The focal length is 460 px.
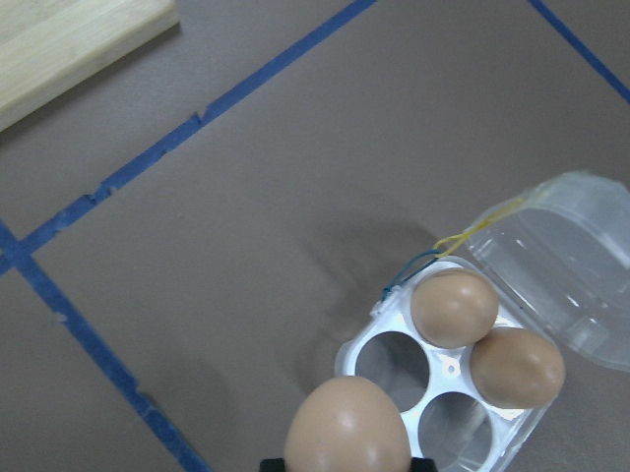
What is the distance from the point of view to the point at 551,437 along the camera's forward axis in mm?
279

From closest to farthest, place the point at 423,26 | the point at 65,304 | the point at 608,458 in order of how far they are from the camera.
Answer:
the point at 65,304 < the point at 608,458 < the point at 423,26

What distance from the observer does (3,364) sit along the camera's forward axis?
0.248 m

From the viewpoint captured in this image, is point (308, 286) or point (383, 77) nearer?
point (308, 286)

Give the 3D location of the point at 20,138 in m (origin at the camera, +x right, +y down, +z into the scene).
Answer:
(-0.177, -0.061, 0.274)

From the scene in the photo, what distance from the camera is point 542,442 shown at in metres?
0.278

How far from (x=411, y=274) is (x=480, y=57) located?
17.6 centimetres

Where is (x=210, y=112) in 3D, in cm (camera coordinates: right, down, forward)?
(-6.8, -8.1, 29.5)

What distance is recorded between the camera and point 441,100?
322 millimetres

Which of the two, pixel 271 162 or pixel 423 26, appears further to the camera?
pixel 423 26

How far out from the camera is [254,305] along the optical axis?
272 mm

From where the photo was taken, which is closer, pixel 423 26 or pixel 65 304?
pixel 65 304

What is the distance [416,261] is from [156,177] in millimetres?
171

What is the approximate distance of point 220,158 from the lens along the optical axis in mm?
289

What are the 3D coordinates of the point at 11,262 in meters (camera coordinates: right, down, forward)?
(-0.173, 0.013, 0.260)

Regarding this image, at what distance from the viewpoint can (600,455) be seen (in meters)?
0.281

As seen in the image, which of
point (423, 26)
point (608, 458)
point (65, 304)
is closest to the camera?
point (65, 304)

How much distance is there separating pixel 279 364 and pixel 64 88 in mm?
214

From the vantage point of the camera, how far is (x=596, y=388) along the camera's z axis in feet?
0.953

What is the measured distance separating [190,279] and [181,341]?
0.118 ft

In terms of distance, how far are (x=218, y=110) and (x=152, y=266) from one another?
0.356 feet

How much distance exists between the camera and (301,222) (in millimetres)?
288

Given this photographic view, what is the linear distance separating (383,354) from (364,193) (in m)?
0.102
